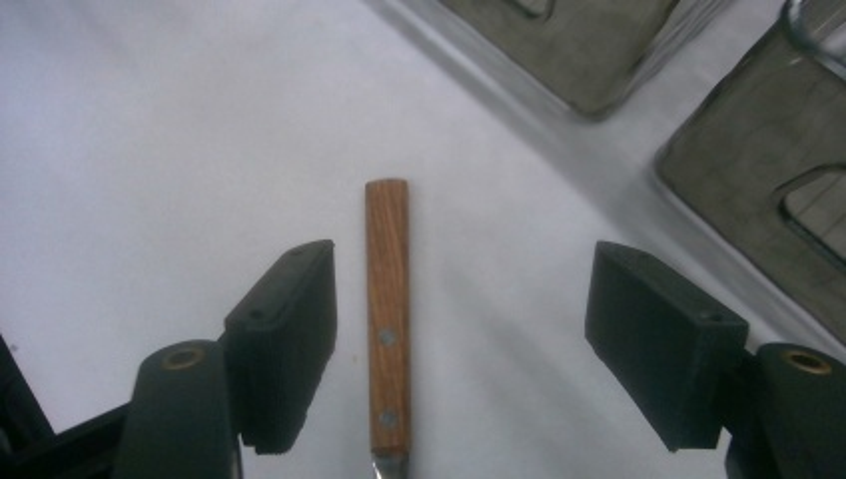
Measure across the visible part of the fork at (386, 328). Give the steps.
True size ~ 1.4 cm
Endpoints: (368, 328), (408, 328)
Size in pixels = 408 - 368 = 40 px
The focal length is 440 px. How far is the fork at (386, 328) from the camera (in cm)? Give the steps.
Depth = focal length * true size / size in pixels = 440 * 1.4 / 40 = 15.4 cm
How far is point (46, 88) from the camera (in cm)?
21.2
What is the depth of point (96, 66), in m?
0.213
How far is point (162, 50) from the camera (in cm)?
21.1
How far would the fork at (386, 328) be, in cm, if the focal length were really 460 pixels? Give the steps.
Depth = focal length * true size / size in pixels = 460 * 1.4 / 40 = 16.1 cm
